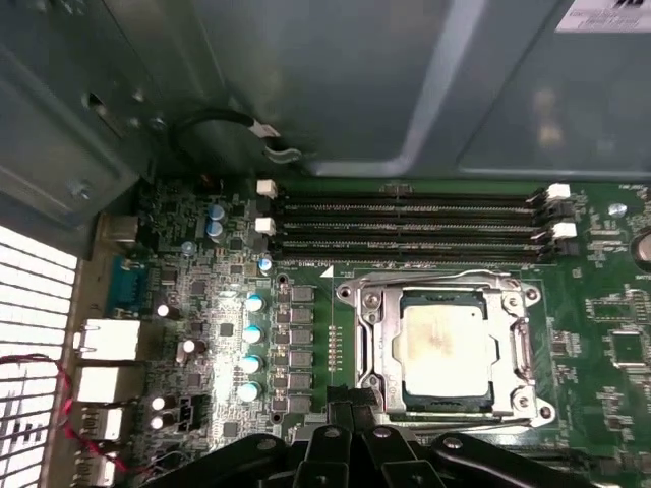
Estimate depth: the cpu located at (447, 345).
189 millimeters
Tell me how far into the scene point (267, 26) sits, measured from the camera.
128 millimeters
How far off is point (641, 211) from whoever took this picture?
215 millimeters
From point (65, 294), how far is the cpu located at (447, 345)?
168 millimeters
Identify whichever of point (587, 208) and point (229, 133) lies farther from the camera.
Point (587, 208)
Give me the depth of point (369, 173).
222 millimeters
How far is point (65, 294) from where the picture was taken?
163 millimeters
